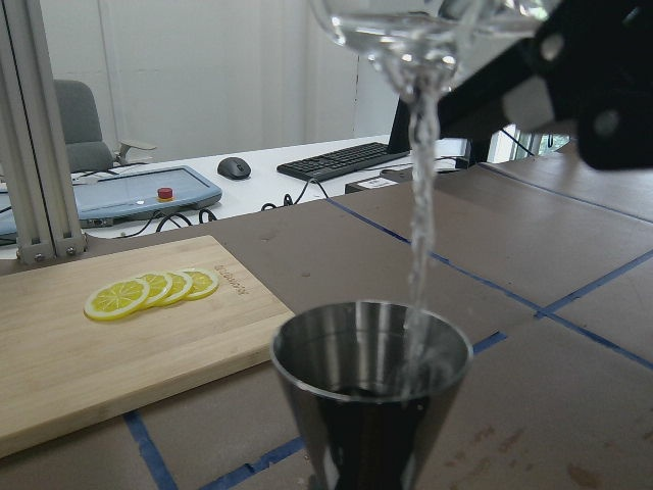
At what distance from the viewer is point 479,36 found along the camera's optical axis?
0.102 metres

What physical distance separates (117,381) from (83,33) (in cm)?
226.0

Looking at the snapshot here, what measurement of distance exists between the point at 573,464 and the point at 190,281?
0.358m

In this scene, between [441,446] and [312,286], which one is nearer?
[441,446]

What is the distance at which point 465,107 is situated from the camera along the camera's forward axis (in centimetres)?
11.7

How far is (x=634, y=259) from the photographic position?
24.69 inches

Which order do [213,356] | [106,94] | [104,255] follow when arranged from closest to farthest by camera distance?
[213,356] → [104,255] → [106,94]

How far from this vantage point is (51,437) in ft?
1.045

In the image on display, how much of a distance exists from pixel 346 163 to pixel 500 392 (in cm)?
98.3

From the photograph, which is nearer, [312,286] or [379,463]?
[379,463]

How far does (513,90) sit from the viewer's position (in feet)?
0.340

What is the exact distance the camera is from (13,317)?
16.39 inches

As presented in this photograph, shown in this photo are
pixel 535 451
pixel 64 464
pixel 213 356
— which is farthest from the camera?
pixel 213 356

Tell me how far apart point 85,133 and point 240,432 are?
1942mm

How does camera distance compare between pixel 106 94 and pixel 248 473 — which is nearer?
pixel 248 473

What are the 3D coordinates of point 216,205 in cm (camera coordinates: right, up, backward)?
(-23.6, 9.0, -101.8)

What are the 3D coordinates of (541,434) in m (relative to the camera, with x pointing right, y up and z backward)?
(0.157, -0.137, -0.346)

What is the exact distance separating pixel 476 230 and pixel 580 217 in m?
0.201

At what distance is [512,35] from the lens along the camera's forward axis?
0.332ft

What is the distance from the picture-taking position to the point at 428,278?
55.6 centimetres

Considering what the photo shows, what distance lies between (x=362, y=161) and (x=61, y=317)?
39.95 inches

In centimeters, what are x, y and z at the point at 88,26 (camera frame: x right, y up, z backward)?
(-107.1, 99.4, -211.9)

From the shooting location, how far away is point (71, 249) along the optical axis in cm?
54.6
